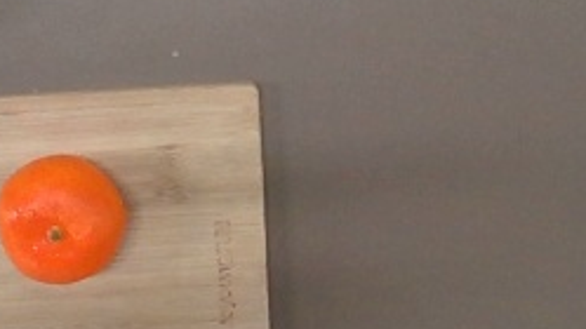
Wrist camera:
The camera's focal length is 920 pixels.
**Question:** Does the orange at (62, 210) have a width above 1.2 in? Yes or no?
**Answer:** yes

**Question:** Should the orange at (62, 210) be slid right or left to be centred horizontally, assuming the camera doesn't move?
**Answer:** right

